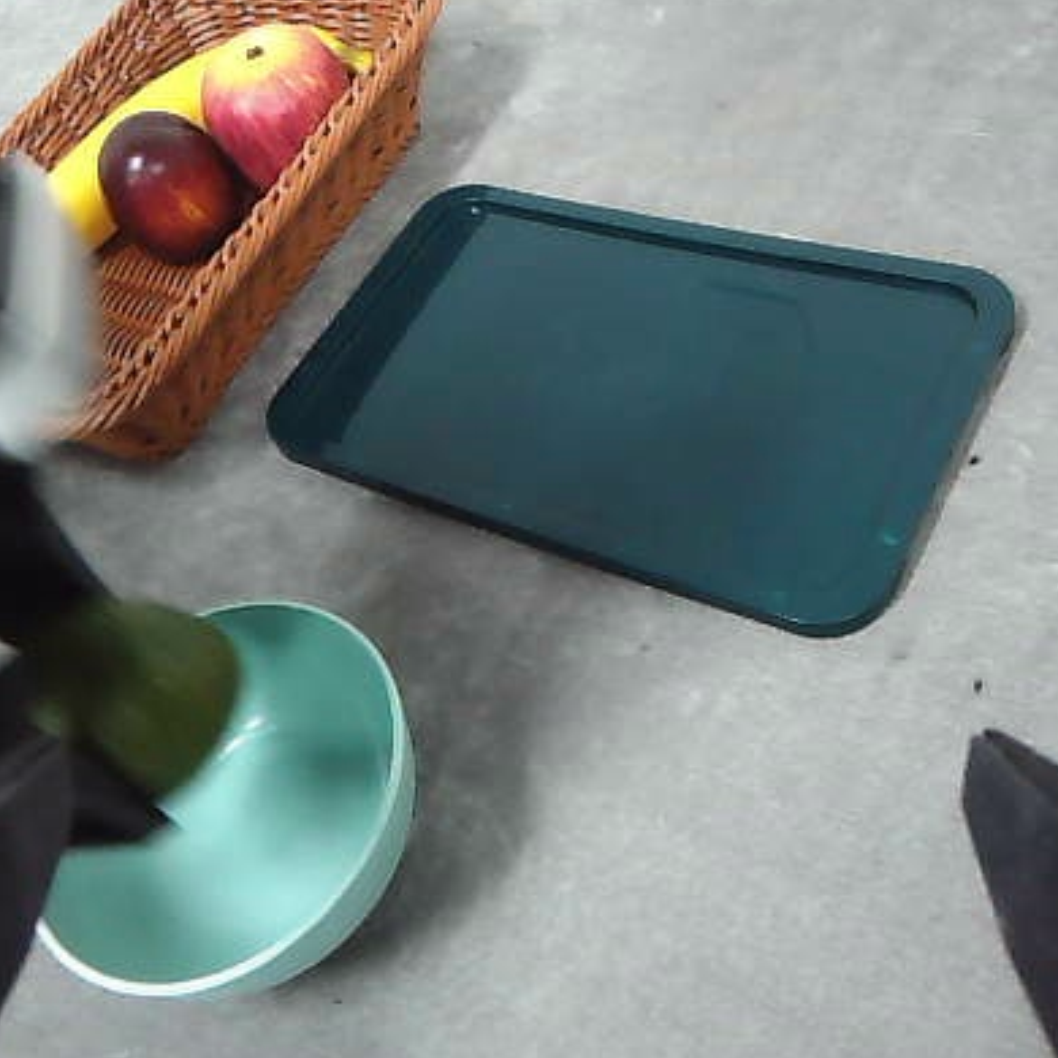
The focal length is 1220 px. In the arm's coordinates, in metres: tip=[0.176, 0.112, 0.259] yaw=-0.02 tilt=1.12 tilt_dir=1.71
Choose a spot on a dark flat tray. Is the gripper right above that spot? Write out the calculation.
Dark flat tray: at (657, 402)
Where the gripper would land: below the image
Offset right in the image ≈ -0.015 m
Offset up in the image ≈ 0.268 m
Image right, in the arm's axes = (cos(yaw), sin(yaw)) = (cos(-0.02), sin(-0.02)) = (1.000, -0.020)
Image up, in the arm's axes = (-sin(yaw), cos(yaw)) = (0.020, 1.000)
Move = offset right × image right + offset up × image up = -0.015 × (1.000, -0.020) + 0.268 × (0.020, 1.000) = (-0.010, 0.268) m
New position = tip + move = (0.176, 0.112) + (-0.010, 0.268) = (0.166, 0.380) m
Distance to move = √((-0.010)² + 0.268²) = 0.268 m
Lined up (within 0.02 m)? 0.268 ≥ 0.02, so no
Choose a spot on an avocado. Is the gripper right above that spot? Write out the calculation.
Avocado: at (142, 687)
Where the gripper would land: below the image
Offset right in the image ≈ -0.131 m
Offset up in the image ≈ 0.099 m
Image right, in the arm's axes = (cos(yaw), sin(yaw)) = (cos(-0.02), sin(-0.02)) = (1.000, -0.020)
Image up, in the arm's axes = (-sin(yaw), cos(yaw)) = (0.020, 1.000)
Move = offset right × image right + offset up × image up = -0.131 × (1.000, -0.020) + 0.099 × (0.020, 1.000) = (-0.129, 0.102) m
New position = tip + move = (0.176, 0.112) + (-0.129, 0.102) = (0.047, 0.214) m
Distance to move = √((-0.129)² + 0.102²) = 0.164 m
Lined up (within 0.02 m)? 0.164 ≥ 0.02, so no
